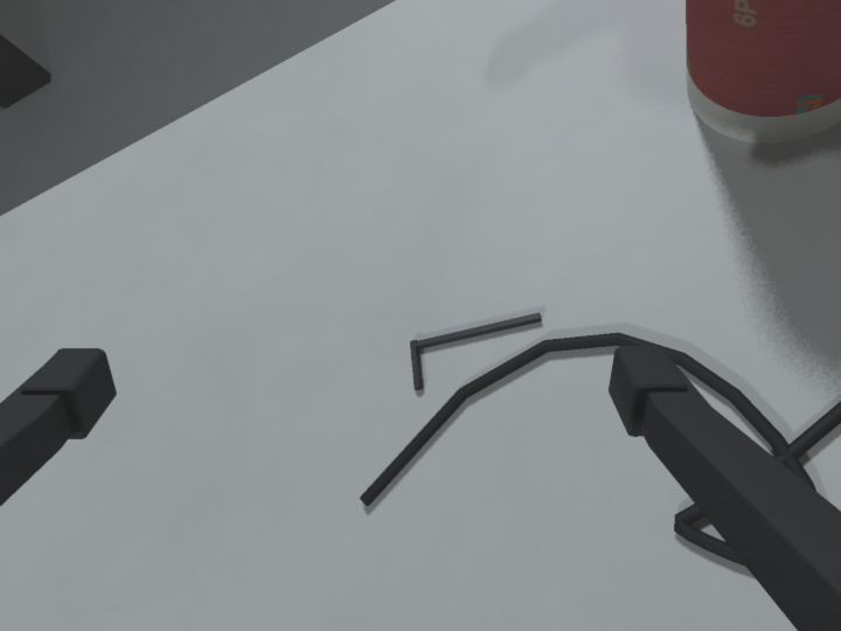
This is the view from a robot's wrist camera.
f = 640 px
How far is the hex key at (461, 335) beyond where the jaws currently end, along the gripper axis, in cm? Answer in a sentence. The approach-axis offset between the TCP and the hex key at (461, 335) is 9 centimeters.
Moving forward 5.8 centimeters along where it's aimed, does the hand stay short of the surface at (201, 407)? Yes
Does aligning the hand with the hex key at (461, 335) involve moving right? Yes
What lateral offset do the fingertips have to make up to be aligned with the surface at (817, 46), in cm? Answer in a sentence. The side-to-side move that centers the gripper on the surface at (817, 46) is 12 centimeters right.
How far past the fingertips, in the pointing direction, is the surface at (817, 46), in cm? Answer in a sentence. Depth-wise, along the approach, the surface at (817, 46) lies in front of the fingers by 8 centimeters.
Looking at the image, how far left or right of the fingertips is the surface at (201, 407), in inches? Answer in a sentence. The left-right offset of the surface at (201, 407) with respect to the end effector is 3 inches left.
